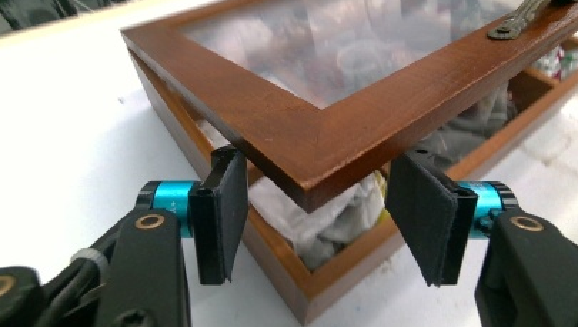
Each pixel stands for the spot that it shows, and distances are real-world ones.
Q: What distance separates the point at x=441, y=193 from the point at x=210, y=199?
A: 56 mm.
Q: Which sits closer to the camera, the point at x=217, y=314 or the point at x=441, y=193, in this frame?
A: The point at x=441, y=193.
Q: Quick one: the point at x=10, y=94 or the point at x=256, y=117, which is farther out from the camera?
A: The point at x=10, y=94.
